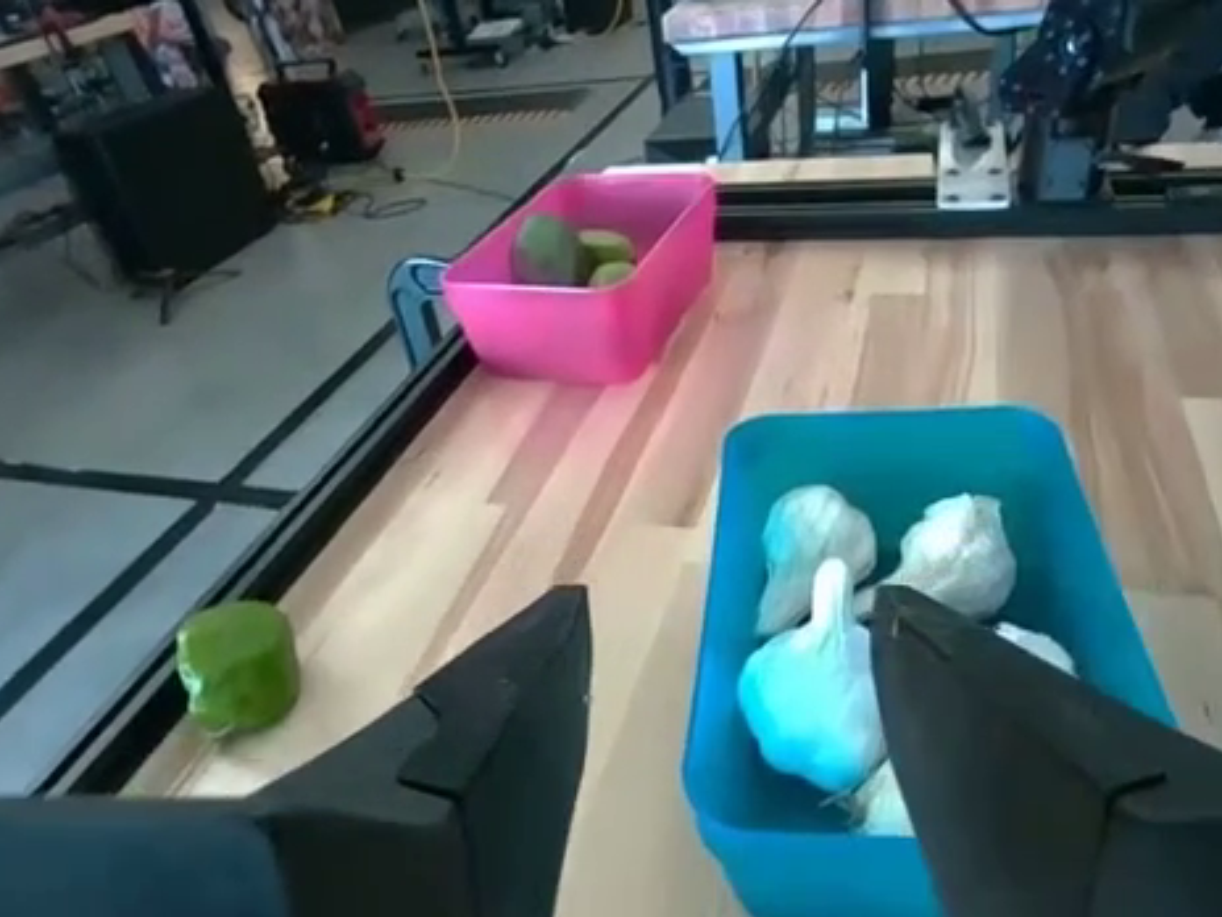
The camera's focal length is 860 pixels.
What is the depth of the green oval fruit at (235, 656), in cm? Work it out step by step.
True span ≈ 4.9 cm
Opposite edges: (227, 605), (247, 727)
Apparent span = sqrt((247 - 227)^2 + (727 - 605)^2) = 124 px
Depth = focal length * true span / apparent span = 860 * 4.9 / 124 = 34.0 cm
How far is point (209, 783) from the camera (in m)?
0.321
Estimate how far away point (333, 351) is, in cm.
265.2
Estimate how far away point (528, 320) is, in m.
0.497
